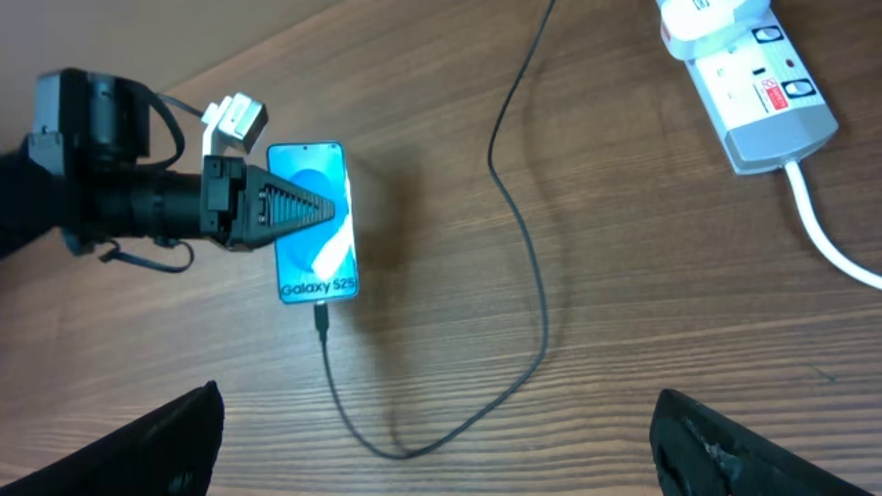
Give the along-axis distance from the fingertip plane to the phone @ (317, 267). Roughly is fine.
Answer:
Looks like 27 cm.
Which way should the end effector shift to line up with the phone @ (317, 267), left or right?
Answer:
I'm going with left.
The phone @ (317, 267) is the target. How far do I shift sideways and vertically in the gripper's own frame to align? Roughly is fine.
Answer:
It's 10 cm to the left and 10 cm down.
